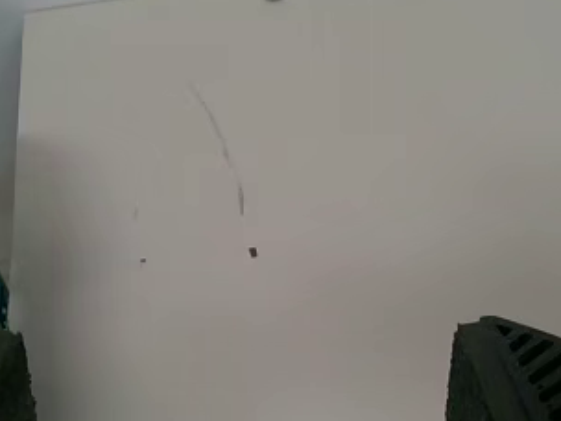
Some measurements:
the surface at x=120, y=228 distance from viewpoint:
40 cm
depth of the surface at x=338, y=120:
43 cm
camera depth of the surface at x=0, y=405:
10 cm
